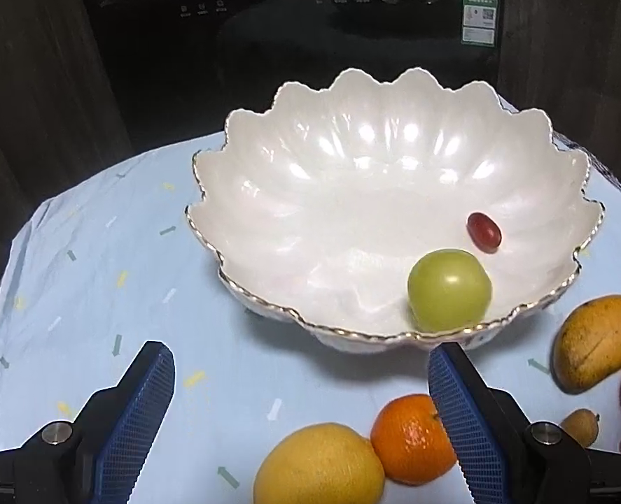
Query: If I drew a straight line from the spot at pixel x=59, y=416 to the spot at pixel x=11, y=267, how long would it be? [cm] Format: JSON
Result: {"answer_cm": 17.2}
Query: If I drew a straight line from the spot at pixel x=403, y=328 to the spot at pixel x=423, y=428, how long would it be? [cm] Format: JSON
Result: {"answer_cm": 7.9}
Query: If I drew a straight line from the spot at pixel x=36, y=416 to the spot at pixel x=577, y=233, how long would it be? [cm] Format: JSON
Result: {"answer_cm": 37.1}
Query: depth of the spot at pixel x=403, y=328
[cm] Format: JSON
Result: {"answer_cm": 25.6}
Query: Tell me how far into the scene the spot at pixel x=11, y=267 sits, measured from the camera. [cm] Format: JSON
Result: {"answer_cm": 32.5}
